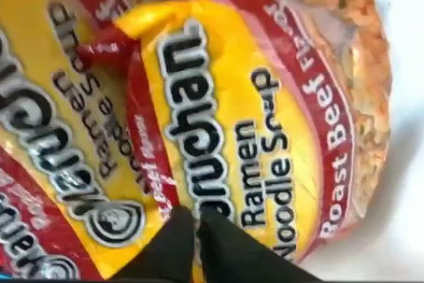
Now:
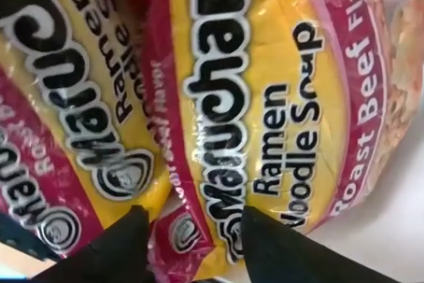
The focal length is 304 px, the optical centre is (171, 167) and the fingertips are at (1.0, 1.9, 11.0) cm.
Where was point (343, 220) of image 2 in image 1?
[342, 245]
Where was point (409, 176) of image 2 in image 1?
[403, 194]
